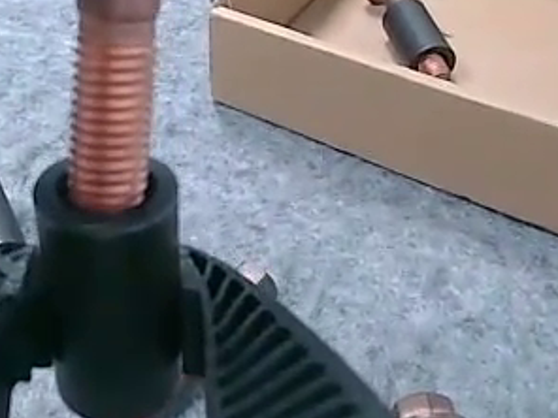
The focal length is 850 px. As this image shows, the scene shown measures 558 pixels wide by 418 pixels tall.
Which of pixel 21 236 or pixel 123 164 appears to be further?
pixel 21 236

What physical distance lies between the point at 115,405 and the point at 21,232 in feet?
0.471

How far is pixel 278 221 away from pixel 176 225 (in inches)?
6.39

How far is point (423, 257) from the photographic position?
0.269m

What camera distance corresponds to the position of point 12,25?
34.3 cm

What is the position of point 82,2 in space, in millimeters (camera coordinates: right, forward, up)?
(-22, 93, 23)

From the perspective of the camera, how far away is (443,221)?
280mm

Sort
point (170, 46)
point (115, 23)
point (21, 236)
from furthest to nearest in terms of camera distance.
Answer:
point (170, 46)
point (21, 236)
point (115, 23)

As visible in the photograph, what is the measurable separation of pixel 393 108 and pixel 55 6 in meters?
0.162

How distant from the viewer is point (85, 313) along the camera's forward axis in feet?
0.372

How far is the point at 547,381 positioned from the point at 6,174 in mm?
177

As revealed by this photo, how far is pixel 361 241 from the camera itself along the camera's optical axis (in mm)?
272

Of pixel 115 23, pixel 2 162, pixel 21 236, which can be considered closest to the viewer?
pixel 115 23

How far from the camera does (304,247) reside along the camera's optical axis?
10.58 inches

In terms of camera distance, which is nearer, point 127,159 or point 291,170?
point 127,159

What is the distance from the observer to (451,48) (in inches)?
13.43

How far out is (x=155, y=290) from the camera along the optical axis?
115 millimetres

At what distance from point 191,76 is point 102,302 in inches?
8.75

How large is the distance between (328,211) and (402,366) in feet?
0.195

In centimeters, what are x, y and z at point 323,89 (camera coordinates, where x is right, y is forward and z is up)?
(1.5, 28.4, 3.9)

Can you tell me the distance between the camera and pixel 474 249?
273mm

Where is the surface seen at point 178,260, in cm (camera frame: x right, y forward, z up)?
(-1.4, 11.9, -0.7)

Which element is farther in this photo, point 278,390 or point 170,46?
point 170,46
